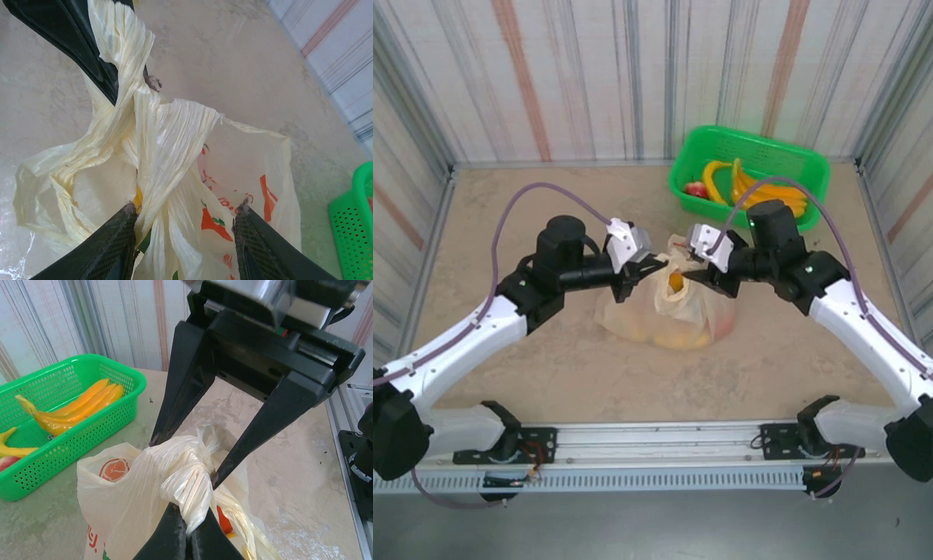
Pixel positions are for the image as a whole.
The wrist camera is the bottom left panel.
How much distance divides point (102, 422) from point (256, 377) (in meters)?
0.362

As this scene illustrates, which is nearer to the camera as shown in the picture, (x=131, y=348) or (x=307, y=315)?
(x=307, y=315)

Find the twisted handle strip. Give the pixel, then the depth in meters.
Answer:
(189, 484), 0.079 meters

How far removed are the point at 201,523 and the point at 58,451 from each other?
400 millimetres

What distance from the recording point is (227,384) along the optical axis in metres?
0.650

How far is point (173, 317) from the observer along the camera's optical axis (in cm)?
66.0

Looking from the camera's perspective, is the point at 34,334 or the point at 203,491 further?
the point at 34,334

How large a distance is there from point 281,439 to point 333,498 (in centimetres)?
14.6

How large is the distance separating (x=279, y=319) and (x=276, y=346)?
3.5 centimetres

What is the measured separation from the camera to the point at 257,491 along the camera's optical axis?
394mm

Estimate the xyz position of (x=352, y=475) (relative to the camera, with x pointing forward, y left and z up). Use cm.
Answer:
(40.4, -30.3, -10.2)

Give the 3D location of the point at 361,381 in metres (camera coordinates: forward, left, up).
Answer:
(0.614, -0.485, 0.102)

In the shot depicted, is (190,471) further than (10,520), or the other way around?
(10,520)

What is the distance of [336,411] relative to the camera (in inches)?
21.56

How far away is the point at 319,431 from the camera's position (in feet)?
1.636

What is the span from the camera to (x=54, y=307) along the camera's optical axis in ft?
2.069

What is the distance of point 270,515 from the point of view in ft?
1.186

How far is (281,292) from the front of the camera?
0.070m
